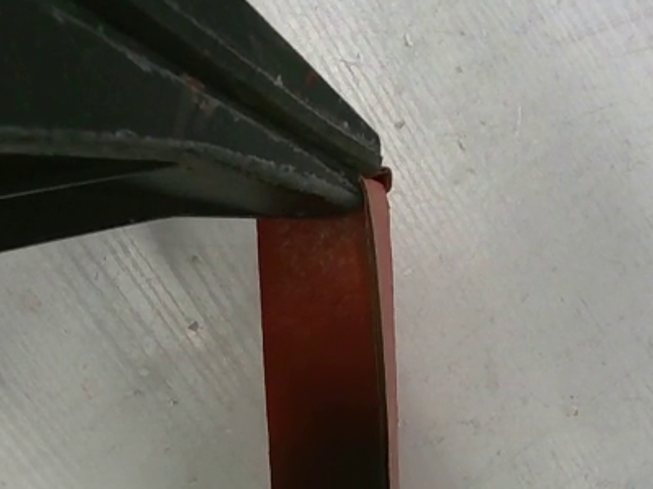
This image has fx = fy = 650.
Which of the point at <361, 284> and the point at <431, 140> is the camera farther from? Answer in a sentence.
Measured from the camera, the farther of the point at <361, 284> and the point at <431, 140> is the point at <431, 140>.

Using depth, how far is the point at <431, 140> from the point at <459, 72>? Answer in a sentence.
The distance of the point at <431, 140> from the point at <459, 72> is about 0.022 metres.

The point at <459, 72> or the point at <315, 286>, farther from camera? Answer in a sentence.
Of the point at <459, 72> and the point at <315, 286>, the one sitting further away is the point at <459, 72>.

